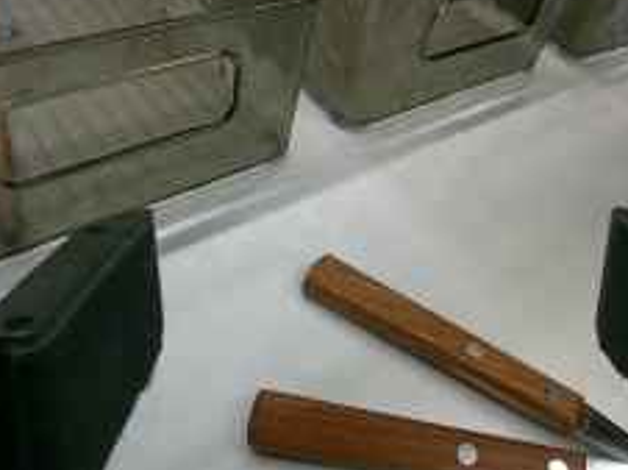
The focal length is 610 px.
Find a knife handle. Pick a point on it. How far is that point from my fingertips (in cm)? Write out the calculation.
Where the fingertips would meet: at (384, 240), depth ≈ 11.4 cm
Knife handle: at (340, 287), depth ≈ 20.7 cm
Forward = object depth − fingertip depth = 20.7 − 11.4 = 9.3 cm
Right of the fingertips ≈ -0.7 cm
Down from the fingertips ≈ 2.2 cm
Total distance = √(forward² + right² + down²) = √(9.3² + (-0.7)² + 2.2²) = 9.6 cm
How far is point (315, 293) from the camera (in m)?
0.208
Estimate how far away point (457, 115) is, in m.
0.311
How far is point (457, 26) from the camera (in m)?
0.322
